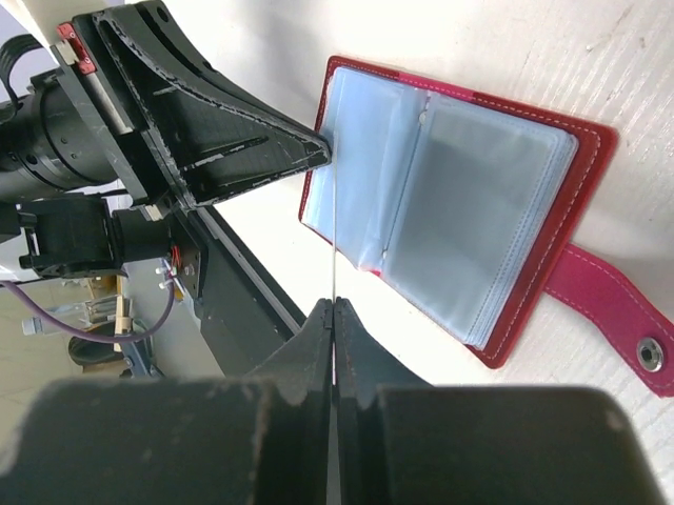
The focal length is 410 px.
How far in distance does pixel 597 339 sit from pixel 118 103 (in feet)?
0.74

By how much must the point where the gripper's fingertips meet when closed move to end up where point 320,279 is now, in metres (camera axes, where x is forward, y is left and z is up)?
(0.132, 0.011, 0.003)

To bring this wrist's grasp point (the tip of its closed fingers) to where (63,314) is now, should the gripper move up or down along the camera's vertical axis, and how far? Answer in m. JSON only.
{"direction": "down", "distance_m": 0.094}

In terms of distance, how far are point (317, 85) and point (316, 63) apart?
0.50 inches

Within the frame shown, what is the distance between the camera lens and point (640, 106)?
12.7cm

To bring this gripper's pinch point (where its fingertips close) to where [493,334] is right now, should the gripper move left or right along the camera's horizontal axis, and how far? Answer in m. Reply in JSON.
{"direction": "right", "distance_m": 0.067}

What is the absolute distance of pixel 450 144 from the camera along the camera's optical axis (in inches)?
6.89

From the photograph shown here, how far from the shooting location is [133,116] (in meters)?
0.20

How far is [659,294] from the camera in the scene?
0.426 feet

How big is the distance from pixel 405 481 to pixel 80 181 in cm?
26.2

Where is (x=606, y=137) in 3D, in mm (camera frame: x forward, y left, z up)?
(133, -88, 40)

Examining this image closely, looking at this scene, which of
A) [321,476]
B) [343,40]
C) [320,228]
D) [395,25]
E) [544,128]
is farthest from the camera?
[320,228]

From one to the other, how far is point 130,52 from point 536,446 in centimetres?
22.5

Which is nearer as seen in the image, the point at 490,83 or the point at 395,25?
the point at 490,83

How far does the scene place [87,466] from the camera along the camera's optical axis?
1.17 inches

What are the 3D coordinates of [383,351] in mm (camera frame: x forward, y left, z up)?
(94, -10, -22)

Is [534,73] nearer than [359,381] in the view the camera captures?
No

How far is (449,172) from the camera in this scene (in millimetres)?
178

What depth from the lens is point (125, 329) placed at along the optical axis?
76.3 cm

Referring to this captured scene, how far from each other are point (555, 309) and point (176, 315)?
516 millimetres

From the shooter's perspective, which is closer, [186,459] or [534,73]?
[186,459]

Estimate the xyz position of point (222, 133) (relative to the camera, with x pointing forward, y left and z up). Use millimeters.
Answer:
(218, 61, 67)

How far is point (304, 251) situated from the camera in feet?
0.96

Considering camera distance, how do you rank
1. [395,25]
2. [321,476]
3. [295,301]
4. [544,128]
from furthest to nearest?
[295,301], [395,25], [544,128], [321,476]

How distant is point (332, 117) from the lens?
0.769ft

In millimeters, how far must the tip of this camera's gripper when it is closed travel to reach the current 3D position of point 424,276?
65

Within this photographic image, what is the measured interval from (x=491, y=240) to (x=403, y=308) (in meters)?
0.07
